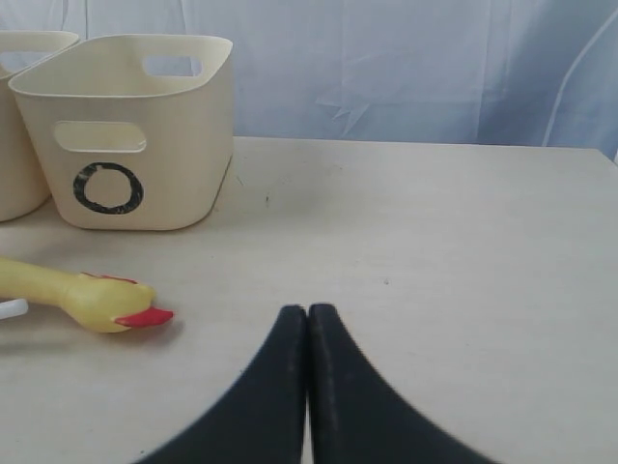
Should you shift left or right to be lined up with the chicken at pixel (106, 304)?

Left.

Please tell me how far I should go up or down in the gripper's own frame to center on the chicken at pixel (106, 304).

0.113 meters down.

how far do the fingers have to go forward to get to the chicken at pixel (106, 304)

About 0.203 meters.

